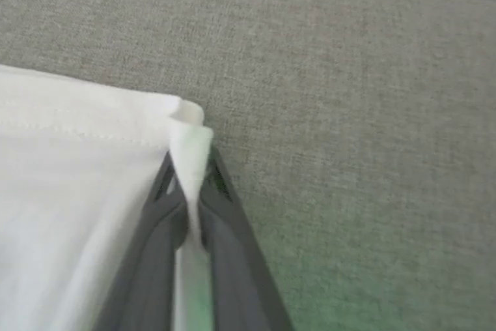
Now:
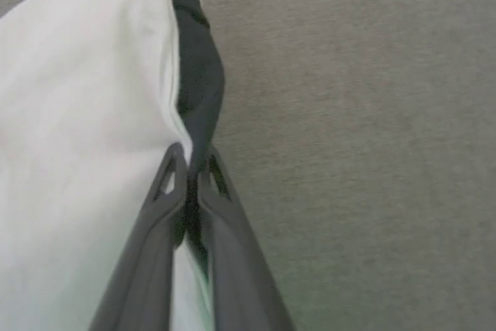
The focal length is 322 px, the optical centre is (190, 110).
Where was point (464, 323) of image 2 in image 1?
out of view
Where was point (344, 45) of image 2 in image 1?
out of view
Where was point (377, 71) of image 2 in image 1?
out of view
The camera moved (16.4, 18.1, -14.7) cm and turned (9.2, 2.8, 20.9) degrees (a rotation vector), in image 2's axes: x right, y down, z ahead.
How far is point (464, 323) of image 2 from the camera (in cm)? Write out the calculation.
In image 1: out of view, so can't triangulate
Depth by eye ≈ 11.8 cm
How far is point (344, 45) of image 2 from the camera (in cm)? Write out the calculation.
In image 1: out of view, so can't triangulate
Depth by eye ≈ 16.7 cm
